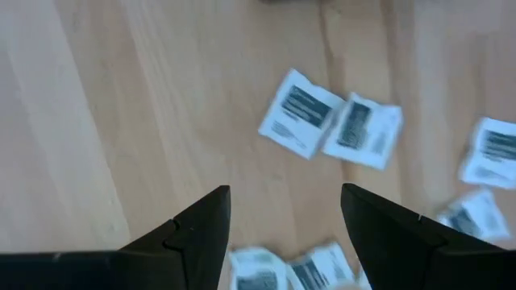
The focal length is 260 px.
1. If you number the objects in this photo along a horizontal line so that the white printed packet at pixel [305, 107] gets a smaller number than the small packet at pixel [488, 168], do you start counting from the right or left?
Left.
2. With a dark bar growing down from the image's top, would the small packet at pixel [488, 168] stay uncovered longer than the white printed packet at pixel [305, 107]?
Yes.
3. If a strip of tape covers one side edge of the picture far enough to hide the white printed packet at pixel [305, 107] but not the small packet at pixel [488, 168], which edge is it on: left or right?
Left.
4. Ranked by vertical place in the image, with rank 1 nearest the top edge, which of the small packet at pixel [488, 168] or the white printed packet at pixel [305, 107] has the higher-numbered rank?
The small packet.
